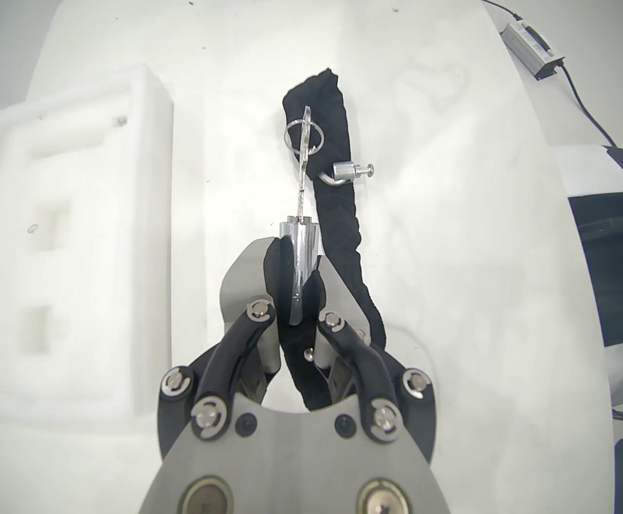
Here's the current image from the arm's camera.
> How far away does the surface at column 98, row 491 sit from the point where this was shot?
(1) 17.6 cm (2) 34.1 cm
(1)
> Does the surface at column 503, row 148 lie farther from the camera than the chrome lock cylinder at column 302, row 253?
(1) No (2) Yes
(2)
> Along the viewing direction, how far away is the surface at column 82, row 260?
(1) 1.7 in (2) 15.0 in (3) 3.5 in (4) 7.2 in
(4)
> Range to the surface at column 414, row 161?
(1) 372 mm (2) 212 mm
(2)
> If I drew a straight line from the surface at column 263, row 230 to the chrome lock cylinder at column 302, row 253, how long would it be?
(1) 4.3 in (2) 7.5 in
(1)
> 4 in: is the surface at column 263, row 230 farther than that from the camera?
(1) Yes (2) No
(1)
